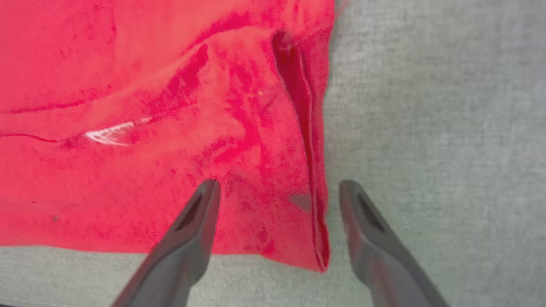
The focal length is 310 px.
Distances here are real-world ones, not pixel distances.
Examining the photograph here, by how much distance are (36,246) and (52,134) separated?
0.061 m

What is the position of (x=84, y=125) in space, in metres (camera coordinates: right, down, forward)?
(-0.078, -0.012, 0.128)

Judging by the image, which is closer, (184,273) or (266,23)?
(184,273)

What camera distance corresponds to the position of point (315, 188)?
0.387ft

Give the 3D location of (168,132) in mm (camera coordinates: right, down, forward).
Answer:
(-41, -8, 122)

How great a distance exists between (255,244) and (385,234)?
0.203 feet

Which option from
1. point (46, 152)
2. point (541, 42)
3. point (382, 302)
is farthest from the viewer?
point (46, 152)

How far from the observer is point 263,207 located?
12.3cm

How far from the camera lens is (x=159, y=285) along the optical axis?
2.65 inches

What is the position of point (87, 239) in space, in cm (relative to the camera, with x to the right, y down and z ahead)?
(-8.6, 4.0, 14.1)

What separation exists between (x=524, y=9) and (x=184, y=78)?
11.9cm

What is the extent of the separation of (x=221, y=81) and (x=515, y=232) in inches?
4.85

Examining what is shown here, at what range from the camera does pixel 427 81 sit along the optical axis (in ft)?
0.358

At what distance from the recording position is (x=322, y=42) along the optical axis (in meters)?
0.110

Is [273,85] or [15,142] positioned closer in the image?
[273,85]

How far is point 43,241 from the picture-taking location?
146 mm

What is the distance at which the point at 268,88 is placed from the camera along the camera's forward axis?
113 mm

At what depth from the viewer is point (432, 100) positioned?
110 mm

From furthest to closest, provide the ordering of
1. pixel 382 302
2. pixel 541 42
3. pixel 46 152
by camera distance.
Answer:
pixel 46 152 > pixel 541 42 > pixel 382 302

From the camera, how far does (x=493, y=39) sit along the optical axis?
10.5cm

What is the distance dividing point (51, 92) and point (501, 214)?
0.184m

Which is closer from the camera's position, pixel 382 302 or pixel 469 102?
pixel 382 302

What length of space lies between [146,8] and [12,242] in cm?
13.2
